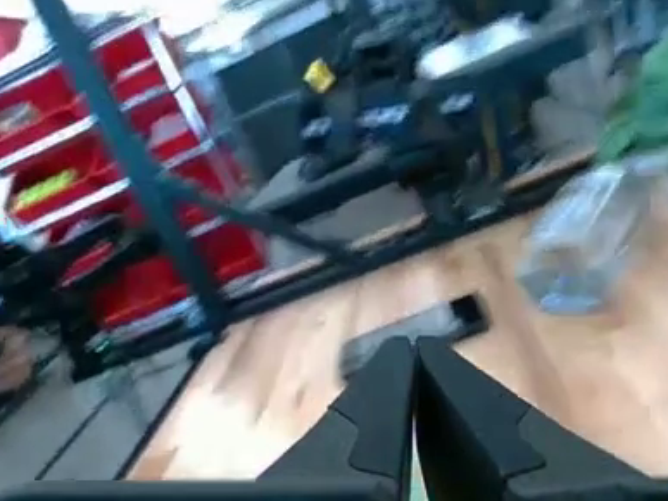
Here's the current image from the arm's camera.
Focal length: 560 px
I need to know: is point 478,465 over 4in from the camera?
no
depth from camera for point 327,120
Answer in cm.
59.6cm
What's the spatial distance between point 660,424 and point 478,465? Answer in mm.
319mm
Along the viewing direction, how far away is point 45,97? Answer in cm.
253.6cm
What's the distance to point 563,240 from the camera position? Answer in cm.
44.2cm
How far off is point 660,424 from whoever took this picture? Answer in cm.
31.7cm
